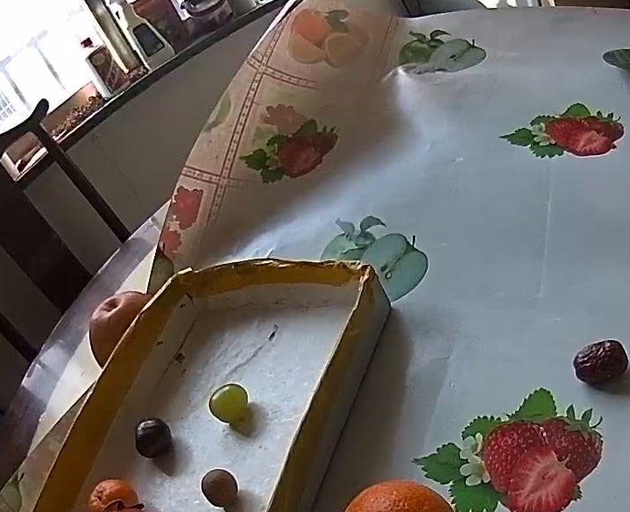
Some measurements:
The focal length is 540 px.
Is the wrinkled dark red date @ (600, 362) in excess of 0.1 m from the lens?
Yes.
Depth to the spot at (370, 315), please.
Around 0.332 m.
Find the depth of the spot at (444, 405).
Around 0.284 m.
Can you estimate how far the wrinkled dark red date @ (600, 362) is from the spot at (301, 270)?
Around 0.212 m.
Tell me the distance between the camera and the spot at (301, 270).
Around 0.384 m.
